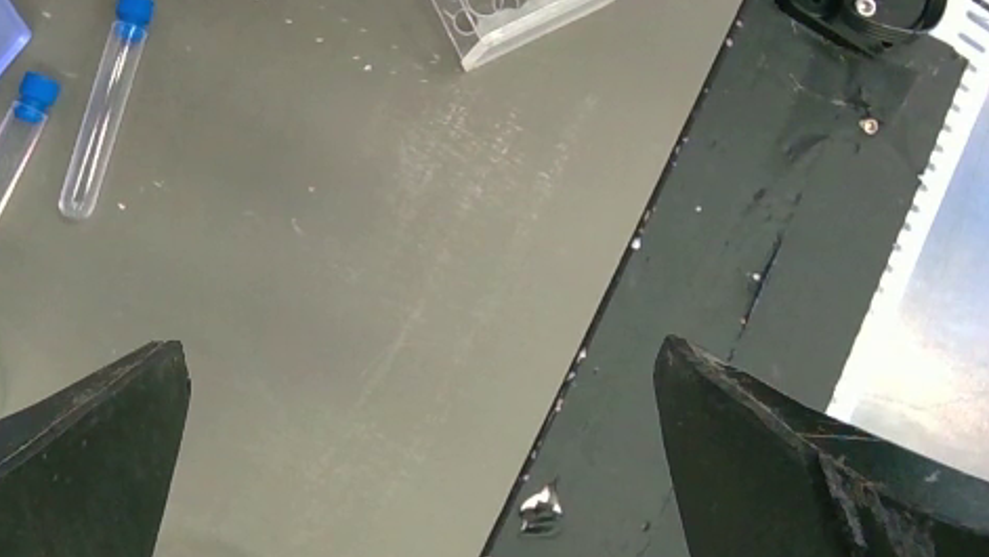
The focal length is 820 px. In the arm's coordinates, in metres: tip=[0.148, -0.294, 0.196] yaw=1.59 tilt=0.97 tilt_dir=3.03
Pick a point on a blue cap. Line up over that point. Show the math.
Blue cap: at (133, 5)
Spot straight below the gripper: (336, 343)
Error right in the image ≈ -0.079 m
Error up in the image ≈ 0.128 m
Image right, in the arm's axes = (cos(yaw), sin(yaw)) = (cos(1.59), sin(1.59)) = (-0.019, 1.000)
Image up, in the arm's axes = (-sin(yaw), cos(yaw)) = (-1.000, -0.019)
Move = error right × image right + error up × image up = -0.079 × (-0.019, 1.000) + 0.128 × (-1.000, -0.019) = (-0.126, -0.081) m
Target = tip + move = (0.148, -0.294) + (-0.126, -0.081) = (0.022, -0.375) m
Distance to move = √((-0.126)² + (-0.081)²) = 0.150 m
Lined up to begin with (within 0.02 m)? 0.150 ≥ 0.02, so no
